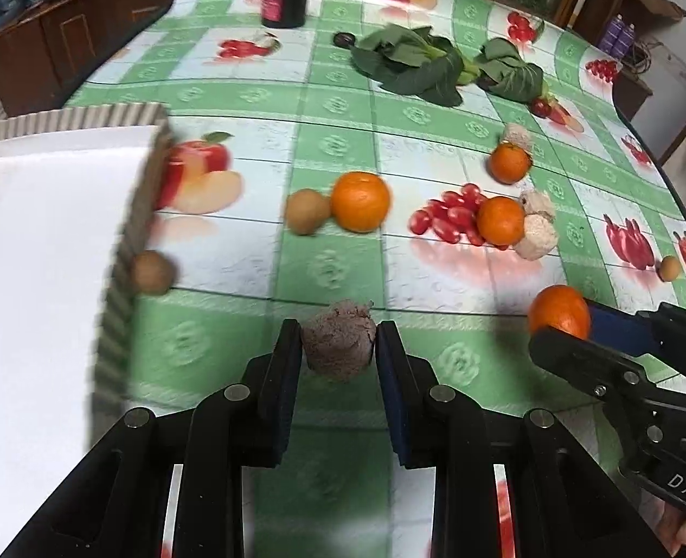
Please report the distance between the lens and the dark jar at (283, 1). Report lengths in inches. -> ~11.2 in.
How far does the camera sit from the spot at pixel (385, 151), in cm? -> ~22.8 cm.
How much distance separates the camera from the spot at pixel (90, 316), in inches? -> ~5.4 in.
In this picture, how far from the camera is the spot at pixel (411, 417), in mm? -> ~77 mm.
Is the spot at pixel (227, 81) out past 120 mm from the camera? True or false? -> True.
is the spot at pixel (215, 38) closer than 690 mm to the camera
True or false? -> True.
